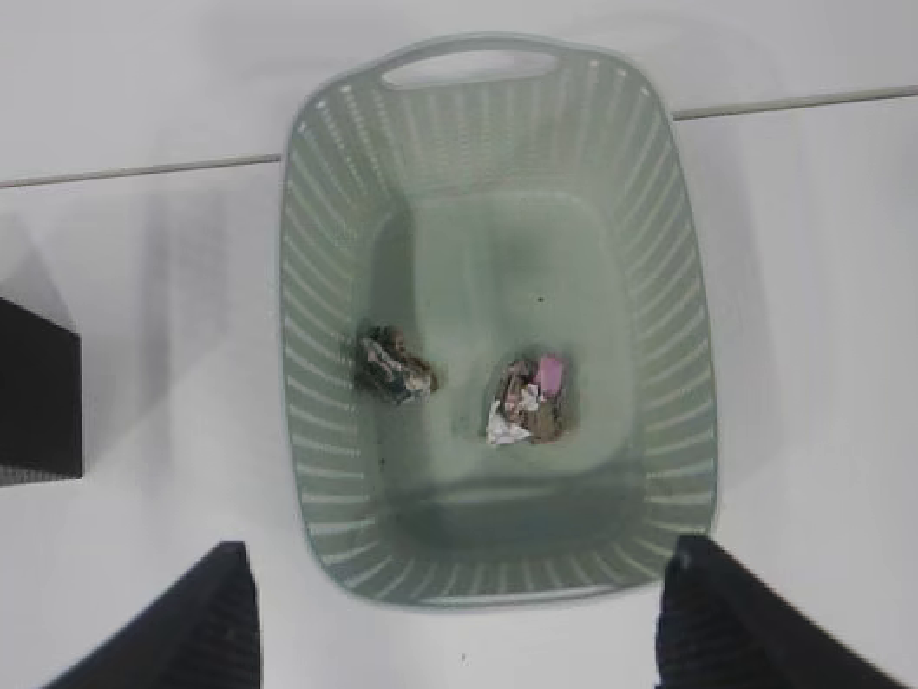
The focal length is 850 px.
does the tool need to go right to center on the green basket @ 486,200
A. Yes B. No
A
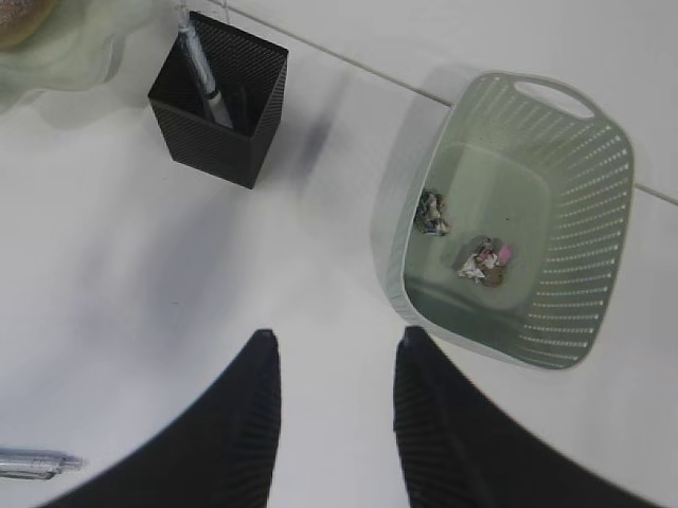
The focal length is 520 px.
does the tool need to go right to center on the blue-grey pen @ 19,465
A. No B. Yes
A
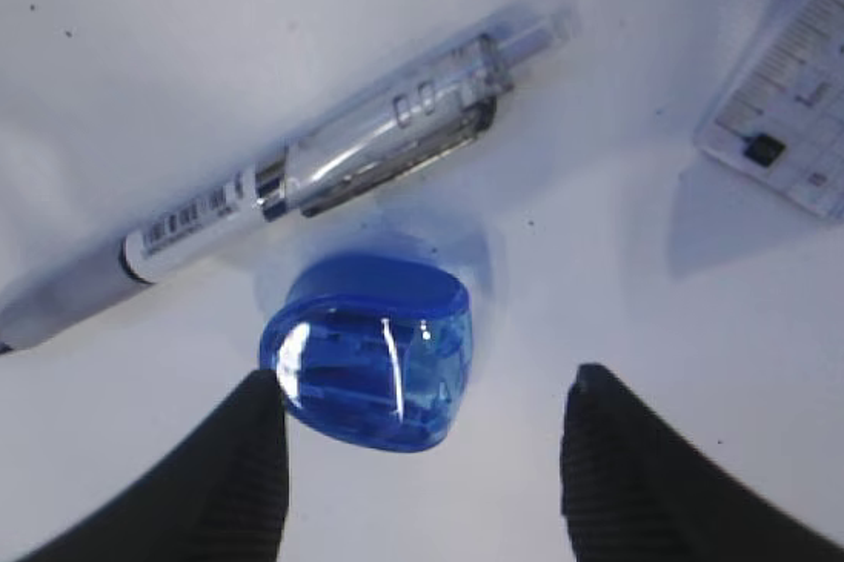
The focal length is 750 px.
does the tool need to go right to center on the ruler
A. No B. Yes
B
